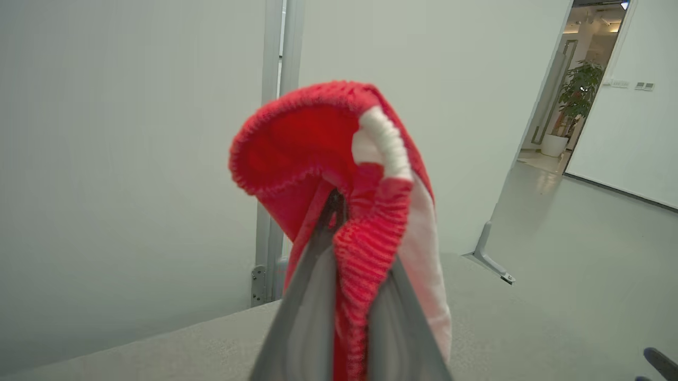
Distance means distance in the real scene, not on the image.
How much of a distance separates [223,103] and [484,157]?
0.987 metres

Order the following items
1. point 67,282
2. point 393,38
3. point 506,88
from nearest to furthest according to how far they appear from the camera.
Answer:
point 67,282 < point 393,38 < point 506,88

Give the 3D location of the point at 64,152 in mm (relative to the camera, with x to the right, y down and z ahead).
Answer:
(-454, -48, 409)

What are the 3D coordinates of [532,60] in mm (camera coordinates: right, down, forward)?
(754, -473, 987)

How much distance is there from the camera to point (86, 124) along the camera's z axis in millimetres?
410

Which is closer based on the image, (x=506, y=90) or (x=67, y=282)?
(x=67, y=282)

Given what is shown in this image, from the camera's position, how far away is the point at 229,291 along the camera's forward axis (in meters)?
0.680

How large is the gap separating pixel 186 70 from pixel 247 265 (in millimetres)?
479

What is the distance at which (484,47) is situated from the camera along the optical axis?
830 millimetres

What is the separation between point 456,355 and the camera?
38.1cm

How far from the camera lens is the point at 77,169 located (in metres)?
0.426

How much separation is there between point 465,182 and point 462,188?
3.0cm

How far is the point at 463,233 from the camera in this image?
111.4 centimetres

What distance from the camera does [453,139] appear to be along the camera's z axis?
0.919 m

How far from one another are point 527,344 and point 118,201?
78.1 centimetres

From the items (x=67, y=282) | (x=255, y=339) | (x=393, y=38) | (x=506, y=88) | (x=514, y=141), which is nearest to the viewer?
(x=255, y=339)

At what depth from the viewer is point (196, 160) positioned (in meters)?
0.521

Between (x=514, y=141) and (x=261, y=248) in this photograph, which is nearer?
(x=261, y=248)

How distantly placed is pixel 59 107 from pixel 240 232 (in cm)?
40.0

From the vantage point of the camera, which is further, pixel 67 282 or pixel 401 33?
pixel 401 33

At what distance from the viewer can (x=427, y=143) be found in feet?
2.810

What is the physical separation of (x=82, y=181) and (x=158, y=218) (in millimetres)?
139

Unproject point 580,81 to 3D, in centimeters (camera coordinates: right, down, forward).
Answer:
(340.0, -140.6, 351.5)
